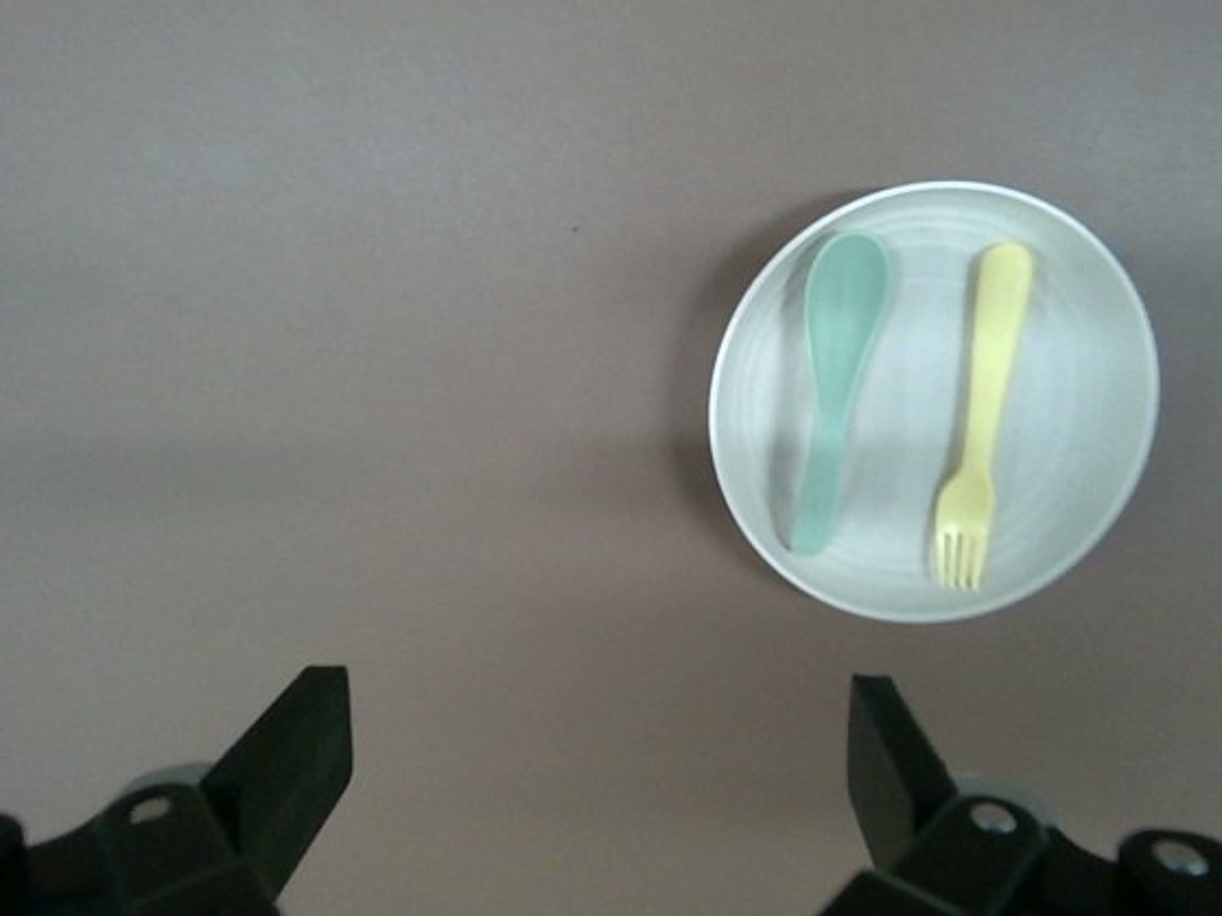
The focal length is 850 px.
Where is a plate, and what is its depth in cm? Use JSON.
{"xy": [1081, 396], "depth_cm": 39.6}
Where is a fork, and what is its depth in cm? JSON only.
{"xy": [965, 510], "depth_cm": 40.2}
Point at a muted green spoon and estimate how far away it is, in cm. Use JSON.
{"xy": [849, 280], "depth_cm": 37.0}
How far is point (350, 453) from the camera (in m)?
0.40
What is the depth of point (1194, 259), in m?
0.39
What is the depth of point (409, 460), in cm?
39.9
